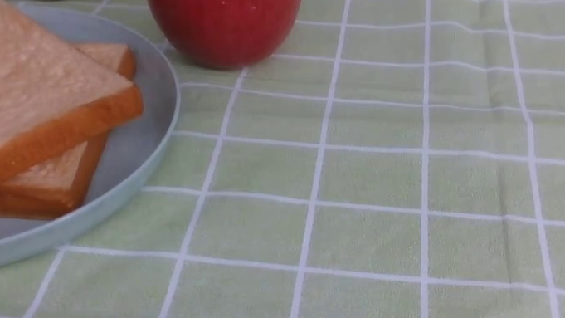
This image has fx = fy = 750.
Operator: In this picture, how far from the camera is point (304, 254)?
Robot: Approx. 29.5 cm.
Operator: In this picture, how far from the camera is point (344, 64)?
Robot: Approx. 40.6 cm.
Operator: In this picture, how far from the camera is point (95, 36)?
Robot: Approx. 40.3 cm.
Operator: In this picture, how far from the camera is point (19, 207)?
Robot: Approx. 30.8 cm.
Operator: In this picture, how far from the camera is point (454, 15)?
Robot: Approx. 44.4 cm.
